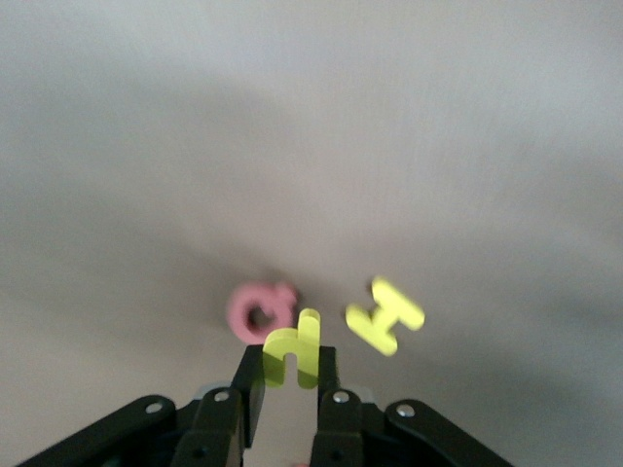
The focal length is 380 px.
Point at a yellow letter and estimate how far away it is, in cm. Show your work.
Pixel: (302, 341)
Edge pixels: (264, 346), (318, 348)
Apparent size = √((318 - 264)² + (348 - 346)²) = 54 px
True size ≈ 2.2 cm
Distance = focal length × true size / apparent size = 380 × 2.2 / 54 = 15.5 cm
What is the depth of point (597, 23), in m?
0.161
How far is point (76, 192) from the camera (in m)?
0.188
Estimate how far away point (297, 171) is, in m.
0.182
